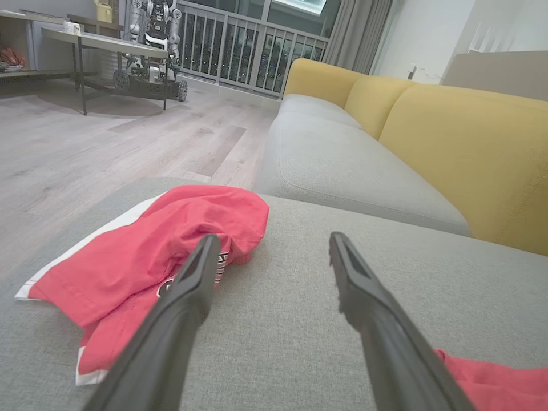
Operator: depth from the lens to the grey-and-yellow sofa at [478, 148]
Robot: Approximately 834 mm.
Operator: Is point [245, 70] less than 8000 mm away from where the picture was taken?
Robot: Yep.
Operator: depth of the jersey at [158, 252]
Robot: It's 231 mm away.
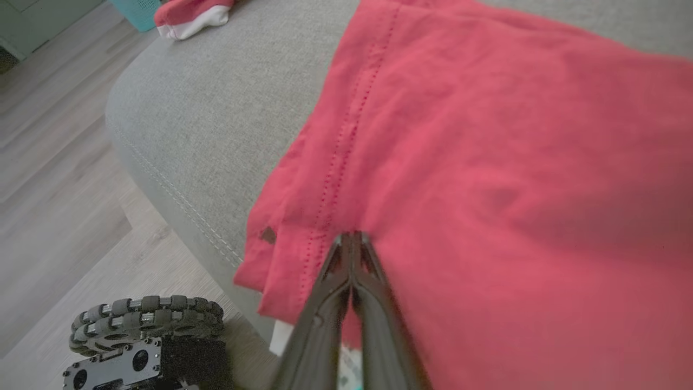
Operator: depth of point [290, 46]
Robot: Approximately 190 mm.
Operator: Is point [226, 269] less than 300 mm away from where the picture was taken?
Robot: Yep.
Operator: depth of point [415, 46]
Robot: It's 118 mm away.
